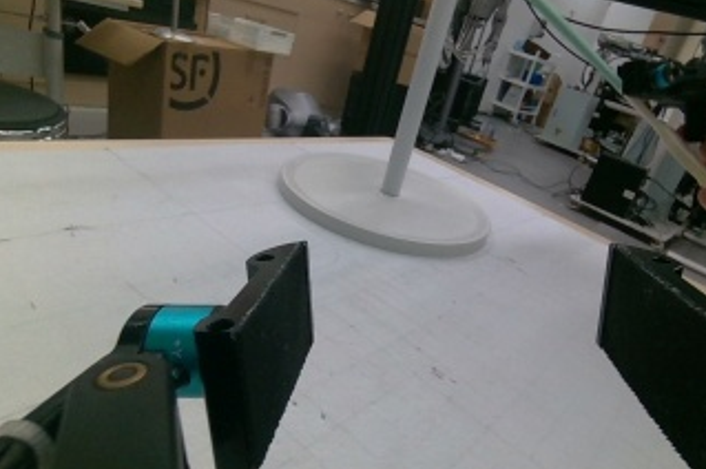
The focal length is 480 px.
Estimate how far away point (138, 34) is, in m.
1.501
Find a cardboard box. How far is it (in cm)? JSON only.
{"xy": [189, 87], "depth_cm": 164.9}
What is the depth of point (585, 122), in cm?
425.2
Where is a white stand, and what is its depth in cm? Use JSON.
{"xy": [426, 224], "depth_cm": 42.6}
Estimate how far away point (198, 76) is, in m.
1.666
